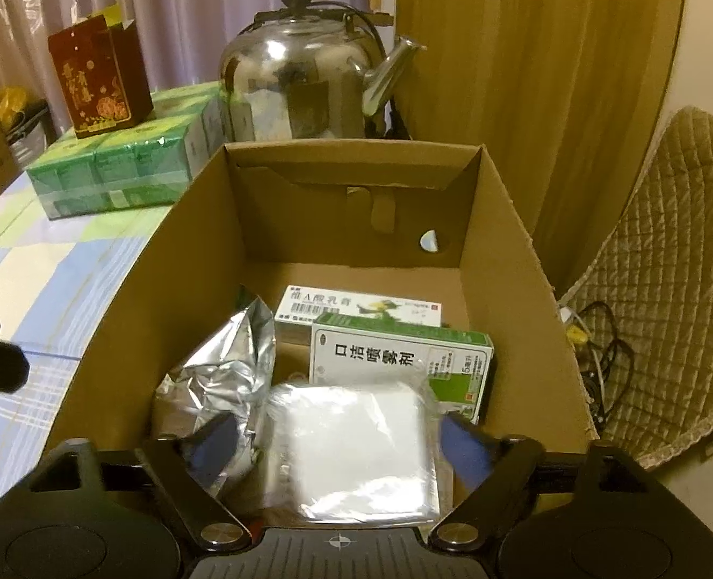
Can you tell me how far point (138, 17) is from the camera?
1024 millimetres

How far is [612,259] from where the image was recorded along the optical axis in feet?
2.05

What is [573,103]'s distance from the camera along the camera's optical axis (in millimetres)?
553

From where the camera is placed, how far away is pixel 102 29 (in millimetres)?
338

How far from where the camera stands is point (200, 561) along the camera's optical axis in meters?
0.05

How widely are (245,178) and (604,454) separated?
0.31 m

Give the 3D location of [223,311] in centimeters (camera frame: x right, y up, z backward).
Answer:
(-11.0, -1.8, -32.2)

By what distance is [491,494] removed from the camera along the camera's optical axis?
0.07 m

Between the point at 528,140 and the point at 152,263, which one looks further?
the point at 528,140

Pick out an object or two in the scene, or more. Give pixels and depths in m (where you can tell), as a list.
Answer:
- steel kettle (297, 79): 0.430 m
- white-and-green carton (400, 363): 0.244 m
- clear-wrapped white packet (357, 449)
- paler flat carton (351, 302): 0.309 m
- crumpled silver foil pouch (222, 363): 0.215 m
- cardboard box (512, 251): 0.228 m

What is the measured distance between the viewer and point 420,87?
0.56m

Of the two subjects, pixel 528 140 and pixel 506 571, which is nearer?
pixel 506 571

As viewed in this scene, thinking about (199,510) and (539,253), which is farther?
(539,253)

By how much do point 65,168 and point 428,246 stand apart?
18.20 inches

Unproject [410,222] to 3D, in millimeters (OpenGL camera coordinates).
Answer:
(46, 58, -341)

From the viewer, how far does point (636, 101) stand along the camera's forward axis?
52.7 centimetres

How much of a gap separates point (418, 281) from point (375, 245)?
0.05 meters

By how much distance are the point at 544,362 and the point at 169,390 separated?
0.651ft
